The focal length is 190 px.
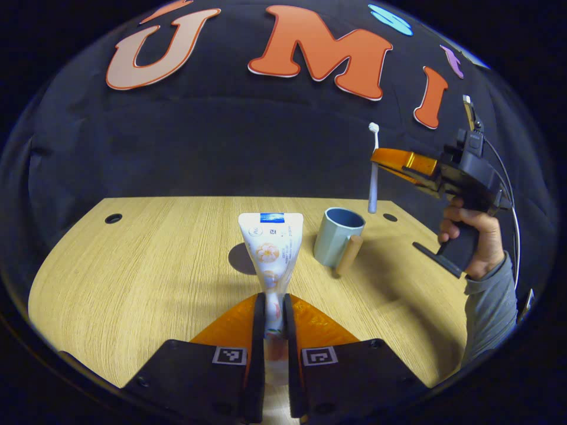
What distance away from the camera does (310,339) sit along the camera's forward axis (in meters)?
0.076

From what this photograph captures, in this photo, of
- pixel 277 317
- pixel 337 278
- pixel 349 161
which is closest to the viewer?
pixel 277 317

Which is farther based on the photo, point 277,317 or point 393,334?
point 393,334

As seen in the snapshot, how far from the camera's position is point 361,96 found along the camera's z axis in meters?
0.404

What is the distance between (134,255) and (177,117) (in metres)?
0.382

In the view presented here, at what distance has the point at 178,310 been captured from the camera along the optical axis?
18.4 cm

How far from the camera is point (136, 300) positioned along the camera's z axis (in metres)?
0.175

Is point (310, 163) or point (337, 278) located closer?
point (337, 278)

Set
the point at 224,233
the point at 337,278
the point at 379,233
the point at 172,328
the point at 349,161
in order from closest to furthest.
the point at 172,328 → the point at 337,278 → the point at 224,233 → the point at 379,233 → the point at 349,161

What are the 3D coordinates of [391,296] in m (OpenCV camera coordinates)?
(0.186, 0.158, 0.252)

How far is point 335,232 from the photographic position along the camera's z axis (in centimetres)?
27.8

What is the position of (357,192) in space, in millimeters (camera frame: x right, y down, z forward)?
(253, -78, 612)

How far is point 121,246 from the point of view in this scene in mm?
256

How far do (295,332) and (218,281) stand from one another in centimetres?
19.5

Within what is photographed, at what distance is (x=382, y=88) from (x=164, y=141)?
0.643m

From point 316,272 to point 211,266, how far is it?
0.558 feet

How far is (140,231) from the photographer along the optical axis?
307 millimetres

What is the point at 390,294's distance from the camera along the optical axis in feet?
0.840

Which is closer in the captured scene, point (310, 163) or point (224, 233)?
point (224, 233)

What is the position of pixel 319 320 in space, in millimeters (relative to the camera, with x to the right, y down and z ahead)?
(23, 74, 95)

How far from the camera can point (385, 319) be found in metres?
0.208

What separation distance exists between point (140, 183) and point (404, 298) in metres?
0.713

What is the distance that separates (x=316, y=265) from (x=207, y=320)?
0.202 m
